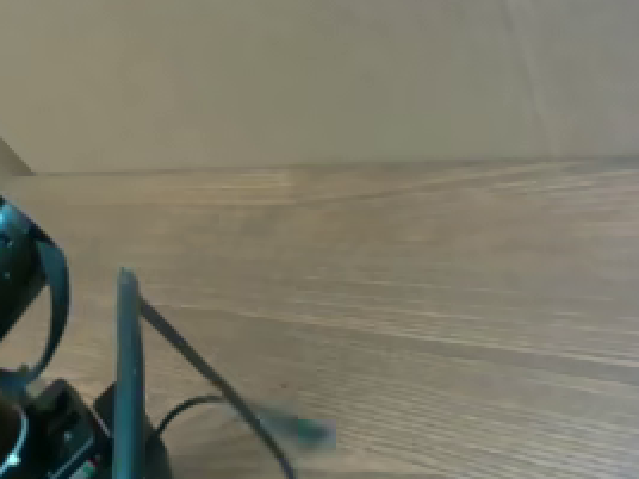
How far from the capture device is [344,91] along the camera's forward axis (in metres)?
0.65

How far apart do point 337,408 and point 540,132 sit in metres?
0.25

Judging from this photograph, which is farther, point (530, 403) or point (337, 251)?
point (337, 251)

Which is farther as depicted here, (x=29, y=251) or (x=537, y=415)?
(x=537, y=415)

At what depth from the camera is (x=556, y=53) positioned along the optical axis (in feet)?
1.82

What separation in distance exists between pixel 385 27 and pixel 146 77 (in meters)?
0.26

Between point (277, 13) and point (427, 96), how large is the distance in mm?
130

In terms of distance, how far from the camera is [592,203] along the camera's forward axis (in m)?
0.58

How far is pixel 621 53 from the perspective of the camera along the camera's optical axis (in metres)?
0.54

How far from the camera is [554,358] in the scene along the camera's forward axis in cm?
51.7

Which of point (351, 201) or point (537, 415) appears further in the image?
point (351, 201)

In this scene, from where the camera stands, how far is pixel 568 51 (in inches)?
21.60

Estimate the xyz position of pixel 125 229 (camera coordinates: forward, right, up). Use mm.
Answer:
(825, -210, 11)

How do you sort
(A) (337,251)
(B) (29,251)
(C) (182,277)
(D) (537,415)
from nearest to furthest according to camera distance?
(B) (29,251) → (D) (537,415) → (A) (337,251) → (C) (182,277)

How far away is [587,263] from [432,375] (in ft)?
0.40

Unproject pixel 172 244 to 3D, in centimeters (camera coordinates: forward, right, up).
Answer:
(77.0, -14.7, -0.4)

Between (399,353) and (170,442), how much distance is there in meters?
0.19

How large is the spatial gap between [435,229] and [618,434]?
215 mm

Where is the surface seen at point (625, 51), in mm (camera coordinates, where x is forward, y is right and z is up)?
(534, 179, 112)

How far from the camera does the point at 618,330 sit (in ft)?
1.68

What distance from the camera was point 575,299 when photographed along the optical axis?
1.771 feet

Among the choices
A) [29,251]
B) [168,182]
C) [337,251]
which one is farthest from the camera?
[168,182]

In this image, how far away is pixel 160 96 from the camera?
75.9 cm
